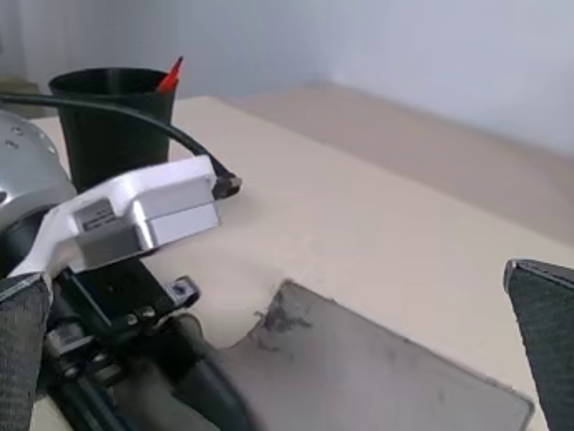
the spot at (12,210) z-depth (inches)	10.1
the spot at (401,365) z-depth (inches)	12.1
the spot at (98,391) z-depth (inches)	9.9
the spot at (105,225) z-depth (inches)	8.3
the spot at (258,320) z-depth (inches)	14.1
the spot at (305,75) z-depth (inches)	36.3
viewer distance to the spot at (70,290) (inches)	10.3
